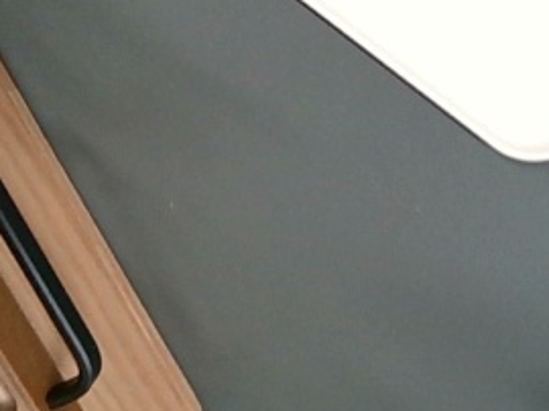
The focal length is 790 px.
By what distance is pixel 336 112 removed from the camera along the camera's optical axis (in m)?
0.437

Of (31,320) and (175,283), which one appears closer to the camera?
(31,320)

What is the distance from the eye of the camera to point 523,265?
0.451m

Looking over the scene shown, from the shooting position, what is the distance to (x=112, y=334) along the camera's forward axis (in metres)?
0.447

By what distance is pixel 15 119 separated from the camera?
0.442 meters

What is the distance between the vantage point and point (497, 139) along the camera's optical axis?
426mm

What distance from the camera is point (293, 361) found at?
49.4 centimetres

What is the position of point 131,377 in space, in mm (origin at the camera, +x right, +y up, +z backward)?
(-82, -98, -447)

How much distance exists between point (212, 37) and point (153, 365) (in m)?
0.198

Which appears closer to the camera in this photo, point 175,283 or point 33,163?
point 33,163

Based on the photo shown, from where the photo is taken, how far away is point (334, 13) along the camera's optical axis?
1.368ft

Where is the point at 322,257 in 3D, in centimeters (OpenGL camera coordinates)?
(2.8, -3.1, -46.8)

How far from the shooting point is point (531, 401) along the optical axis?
0.480 m

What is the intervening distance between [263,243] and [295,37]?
123mm

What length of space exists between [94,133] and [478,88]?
0.221 m

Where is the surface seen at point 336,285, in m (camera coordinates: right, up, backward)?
(0.037, -0.048, -0.473)

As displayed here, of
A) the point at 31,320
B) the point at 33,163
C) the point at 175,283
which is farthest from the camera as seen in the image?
the point at 175,283

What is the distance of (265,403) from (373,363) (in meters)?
0.076

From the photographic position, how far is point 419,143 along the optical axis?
0.436m

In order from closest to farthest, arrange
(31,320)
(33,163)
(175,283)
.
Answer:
(31,320), (33,163), (175,283)

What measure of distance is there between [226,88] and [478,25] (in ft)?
0.462

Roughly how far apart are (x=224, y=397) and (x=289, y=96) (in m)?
0.203

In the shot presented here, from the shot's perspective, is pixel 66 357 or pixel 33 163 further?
pixel 33 163
